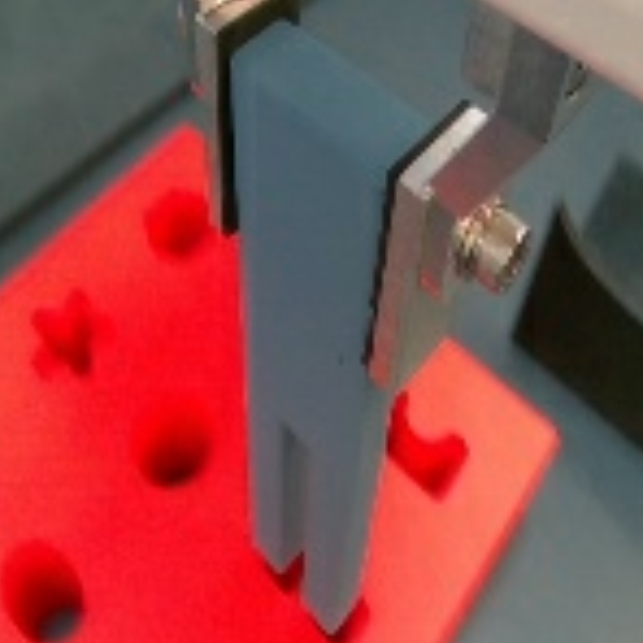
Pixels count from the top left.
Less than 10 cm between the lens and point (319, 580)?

nope

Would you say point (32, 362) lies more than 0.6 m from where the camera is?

nope

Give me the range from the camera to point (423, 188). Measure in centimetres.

11.0 cm

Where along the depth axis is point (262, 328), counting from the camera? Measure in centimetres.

16.3 cm

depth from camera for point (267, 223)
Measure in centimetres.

14.4 cm

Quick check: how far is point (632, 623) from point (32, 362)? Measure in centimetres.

28.2 cm

